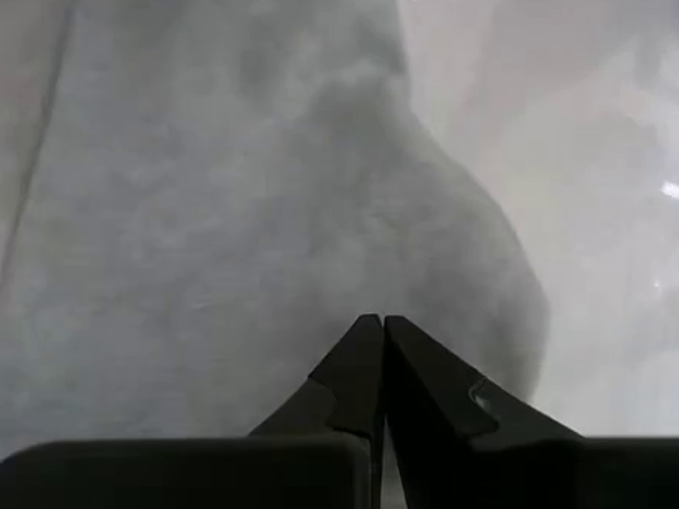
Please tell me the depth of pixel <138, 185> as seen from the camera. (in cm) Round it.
11 cm
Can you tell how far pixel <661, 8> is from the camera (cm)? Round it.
24 cm
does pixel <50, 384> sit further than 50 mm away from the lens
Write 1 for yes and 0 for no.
1
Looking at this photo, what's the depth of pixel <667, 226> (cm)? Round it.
18 cm
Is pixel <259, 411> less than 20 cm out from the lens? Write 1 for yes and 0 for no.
1
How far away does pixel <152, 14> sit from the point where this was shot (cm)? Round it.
12 cm
